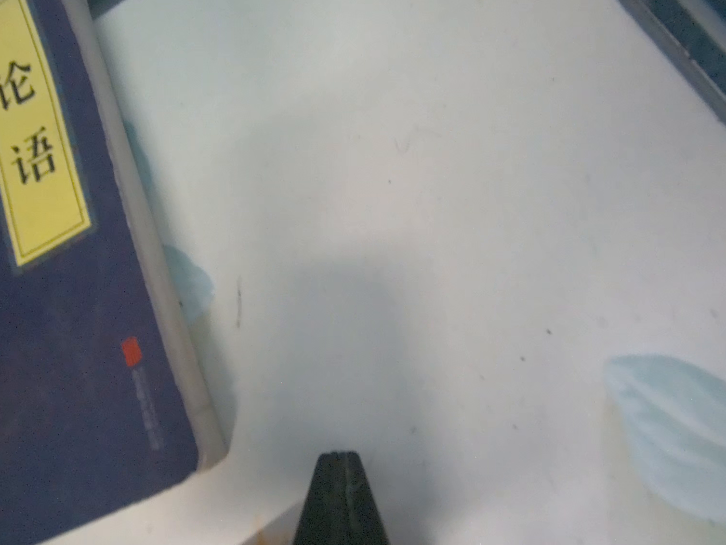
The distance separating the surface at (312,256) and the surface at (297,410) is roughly 5cm.
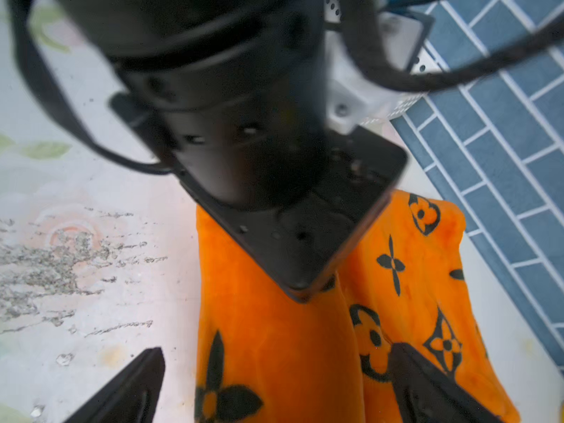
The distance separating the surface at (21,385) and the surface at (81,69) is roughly 25cm.
